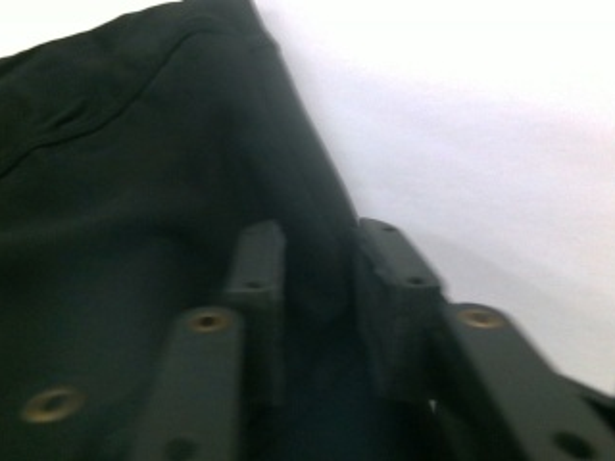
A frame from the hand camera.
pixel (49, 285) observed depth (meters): 0.119
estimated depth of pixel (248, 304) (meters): 0.072
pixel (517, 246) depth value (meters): 0.123
